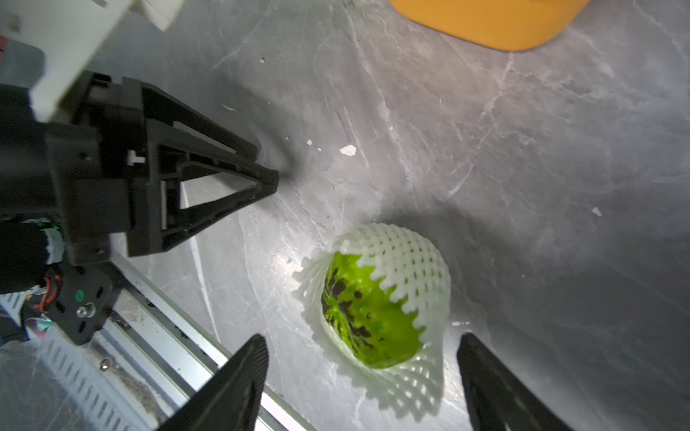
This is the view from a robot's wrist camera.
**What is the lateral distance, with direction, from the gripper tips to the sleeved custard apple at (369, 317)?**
Right: 0.6 cm.

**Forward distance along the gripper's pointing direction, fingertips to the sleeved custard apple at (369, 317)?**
1.8 cm.

